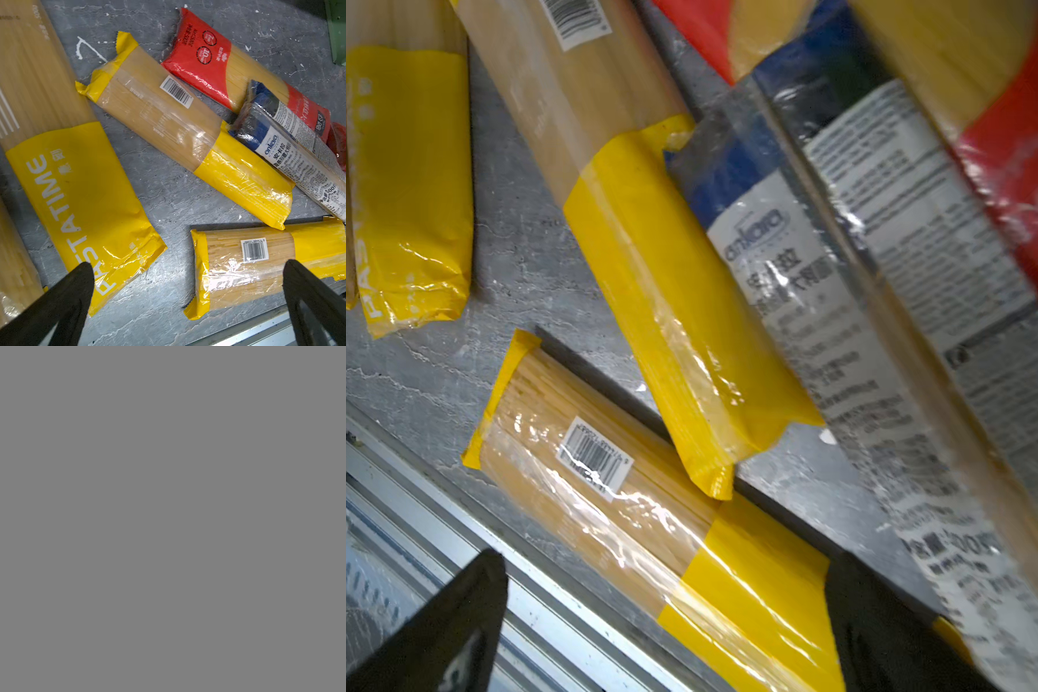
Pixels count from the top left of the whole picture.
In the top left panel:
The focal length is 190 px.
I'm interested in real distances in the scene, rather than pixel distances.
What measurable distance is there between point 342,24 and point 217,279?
0.501 meters

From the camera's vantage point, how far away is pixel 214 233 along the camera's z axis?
0.772 ft

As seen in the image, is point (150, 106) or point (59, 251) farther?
point (150, 106)

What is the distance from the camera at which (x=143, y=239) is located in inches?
7.94

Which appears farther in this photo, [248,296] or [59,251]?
[248,296]

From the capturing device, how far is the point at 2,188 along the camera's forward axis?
0.635 ft

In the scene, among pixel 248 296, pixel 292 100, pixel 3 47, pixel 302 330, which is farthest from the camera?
pixel 292 100

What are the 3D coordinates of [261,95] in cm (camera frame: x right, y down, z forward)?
(11.5, -9.4, 23.7)

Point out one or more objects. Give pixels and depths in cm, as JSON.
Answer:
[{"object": "PASTATIME yellow bag", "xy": [69, 185], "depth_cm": 17.9}]

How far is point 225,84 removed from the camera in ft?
0.815

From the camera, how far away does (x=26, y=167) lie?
0.578 ft

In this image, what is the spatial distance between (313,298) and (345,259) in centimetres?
31.3

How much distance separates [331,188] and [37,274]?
37.8 cm

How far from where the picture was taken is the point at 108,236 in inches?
7.35

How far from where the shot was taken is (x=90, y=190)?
0.186 meters

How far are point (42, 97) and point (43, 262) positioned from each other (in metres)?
0.143

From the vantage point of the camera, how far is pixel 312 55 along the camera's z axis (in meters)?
0.346

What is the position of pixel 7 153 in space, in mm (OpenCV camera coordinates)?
(-141, -16, 178)
